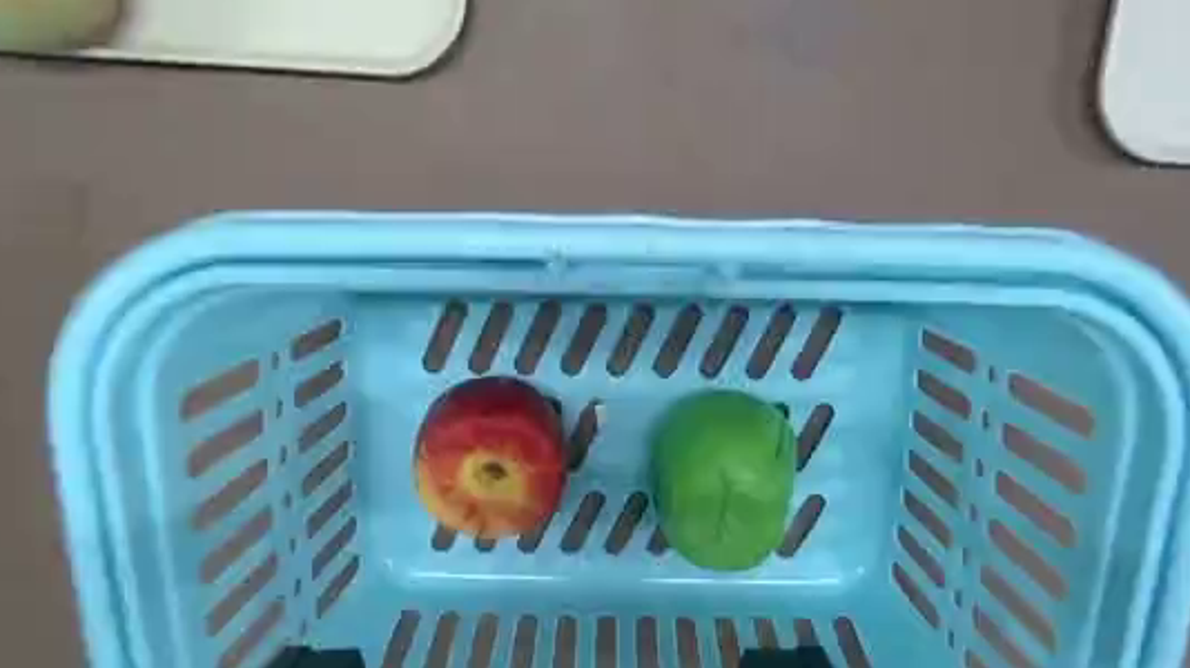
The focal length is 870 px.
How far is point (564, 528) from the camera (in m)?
0.432
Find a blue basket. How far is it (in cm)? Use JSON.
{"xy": [1003, 399], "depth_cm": 31.4}
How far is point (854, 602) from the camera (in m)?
0.427
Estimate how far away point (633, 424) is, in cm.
41.6
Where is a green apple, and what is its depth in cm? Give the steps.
Location: (723, 453)
Opposite edges: (723, 393), (723, 568)
Apparent size = 568 - 393 = 175 px
Real size ≈ 7.7 cm
Distance from the camera = focal length * real size / apparent size = 870 * 7.7 / 175 = 38.3 cm
